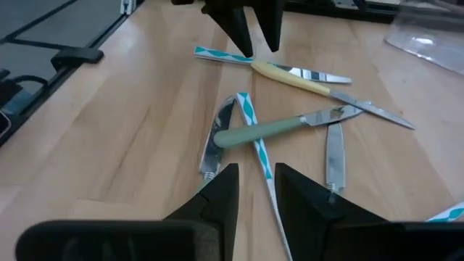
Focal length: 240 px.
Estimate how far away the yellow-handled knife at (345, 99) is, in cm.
29.5
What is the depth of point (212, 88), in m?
0.30
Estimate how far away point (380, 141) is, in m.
0.26
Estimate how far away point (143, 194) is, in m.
0.19
